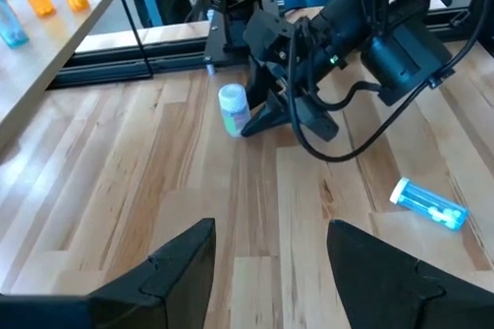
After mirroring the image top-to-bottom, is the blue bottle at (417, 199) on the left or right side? right
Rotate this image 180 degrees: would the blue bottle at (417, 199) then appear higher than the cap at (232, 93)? yes
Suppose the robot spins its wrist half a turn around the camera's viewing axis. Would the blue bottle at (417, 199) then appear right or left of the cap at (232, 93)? left
